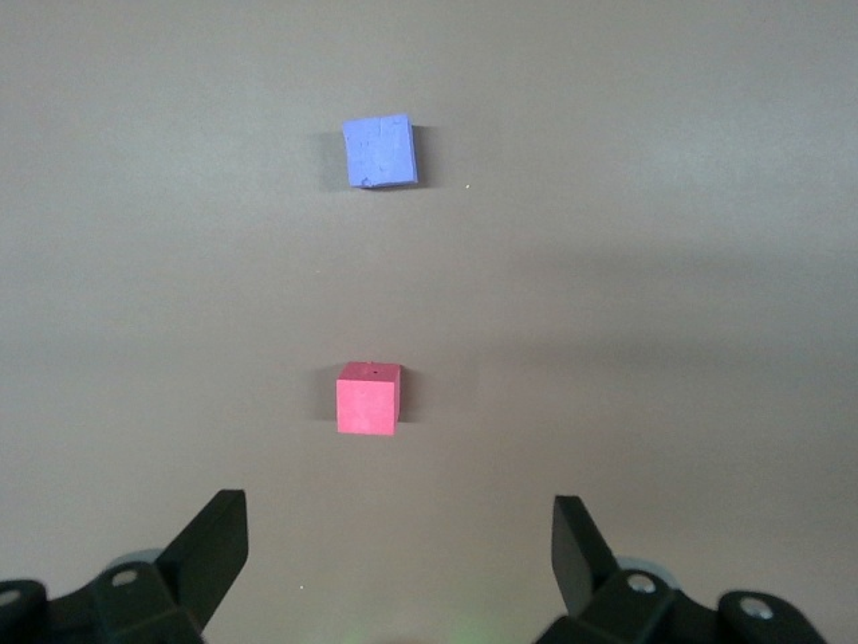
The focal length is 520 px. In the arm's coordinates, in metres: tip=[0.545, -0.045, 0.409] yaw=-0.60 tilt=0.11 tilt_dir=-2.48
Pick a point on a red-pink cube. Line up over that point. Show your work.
Red-pink cube: pixel (368, 385)
Going straight down, the gripper lands at: (436, 313)
Error right in the image ≈ -0.069 m
Error up in the image ≈ -0.065 m
Image right, in the arm's axes = (cos(yaw), sin(yaw)) = (cos(-0.60), sin(-0.60)) = (0.825, -0.565)
Image up, in the arm's axes = (-sin(yaw), cos(yaw)) = (0.565, 0.825)
Move = error right * image right + error up * image up = -0.069 * (0.825, -0.565) + (-0.065) * (0.565, 0.825) = (-0.094, -0.015) m
Target = tip + move = (0.545, -0.045) + (-0.094, -0.015) = (0.451, -0.060) m
Distance to move = sqrt((-0.094)^2 + (-0.015)^2) = 0.095 m
Lined up before the move (within 0.02 m)? 0.095 >= 0.02, so no
